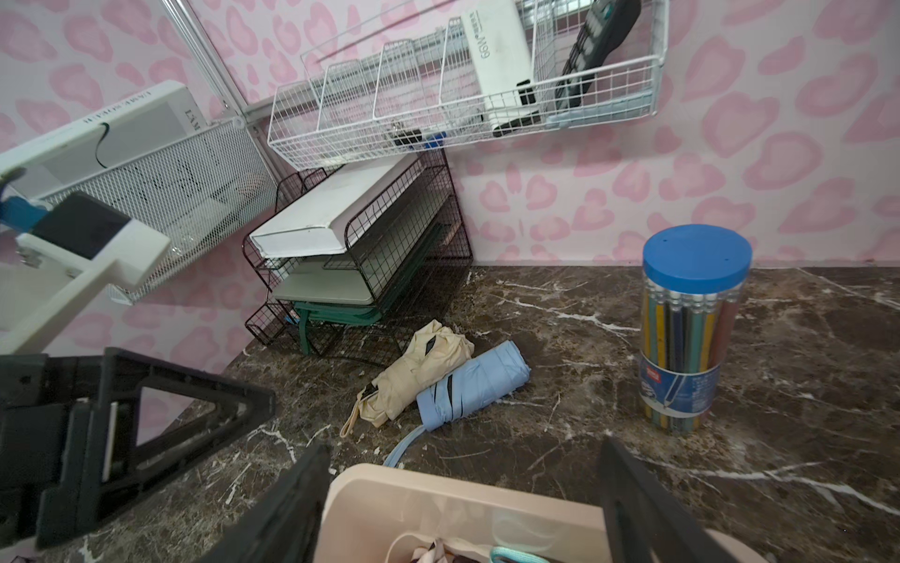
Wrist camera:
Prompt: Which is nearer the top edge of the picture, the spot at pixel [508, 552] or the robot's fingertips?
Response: The robot's fingertips

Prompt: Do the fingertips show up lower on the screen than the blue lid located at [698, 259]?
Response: Yes

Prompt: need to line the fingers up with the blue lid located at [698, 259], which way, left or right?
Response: Right

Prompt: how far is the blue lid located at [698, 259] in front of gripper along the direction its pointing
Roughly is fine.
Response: About 0.16 m

